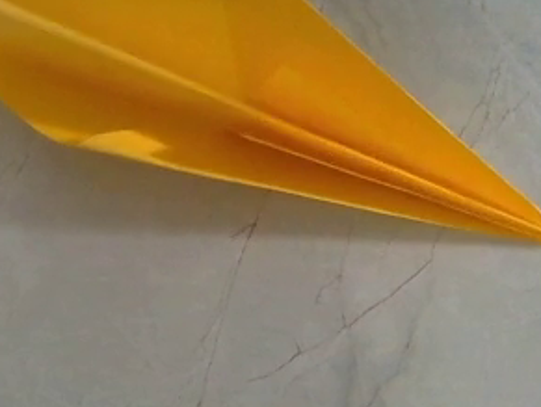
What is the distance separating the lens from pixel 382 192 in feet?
0.720

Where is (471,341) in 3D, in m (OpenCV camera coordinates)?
(0.052, 0.036, 0.205)

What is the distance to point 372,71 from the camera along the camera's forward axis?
219 millimetres

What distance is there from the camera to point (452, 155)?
0.217m

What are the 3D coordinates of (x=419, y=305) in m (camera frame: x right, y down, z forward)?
(0.040, 0.028, 0.209)

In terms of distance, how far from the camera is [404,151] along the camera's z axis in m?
0.216

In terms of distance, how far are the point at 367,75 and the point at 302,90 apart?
1.9 centimetres

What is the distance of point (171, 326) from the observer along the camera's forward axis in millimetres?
211

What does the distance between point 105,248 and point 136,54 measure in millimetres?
61

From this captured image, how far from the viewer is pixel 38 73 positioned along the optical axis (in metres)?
0.239

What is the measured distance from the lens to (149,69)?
212 millimetres

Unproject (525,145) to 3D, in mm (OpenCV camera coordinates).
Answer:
(74, -17, 225)

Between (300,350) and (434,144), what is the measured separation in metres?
0.070

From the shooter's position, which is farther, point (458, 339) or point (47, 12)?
point (47, 12)

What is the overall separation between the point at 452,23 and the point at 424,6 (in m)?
0.011

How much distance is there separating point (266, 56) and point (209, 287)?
0.070 meters

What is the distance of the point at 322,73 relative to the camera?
21.8 centimetres

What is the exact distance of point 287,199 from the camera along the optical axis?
0.733ft

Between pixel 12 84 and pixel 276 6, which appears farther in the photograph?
pixel 12 84

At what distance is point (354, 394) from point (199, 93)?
9.4 centimetres
